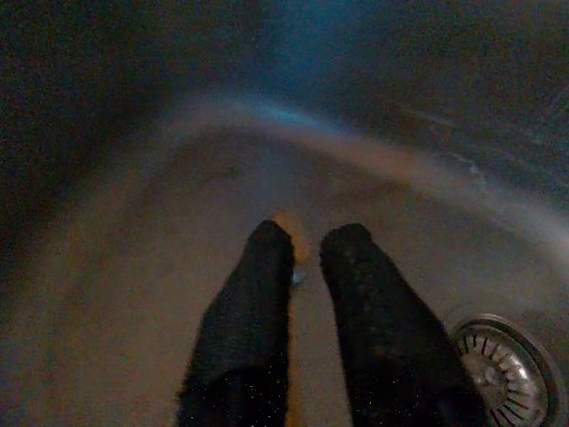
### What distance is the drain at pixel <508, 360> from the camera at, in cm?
26.0 cm

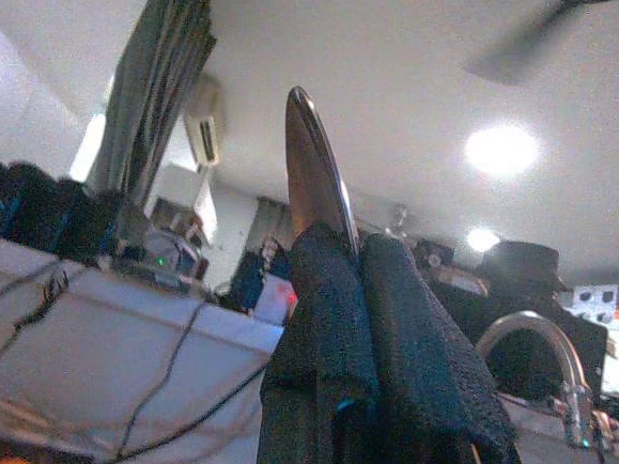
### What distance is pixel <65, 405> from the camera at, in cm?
49.7 cm

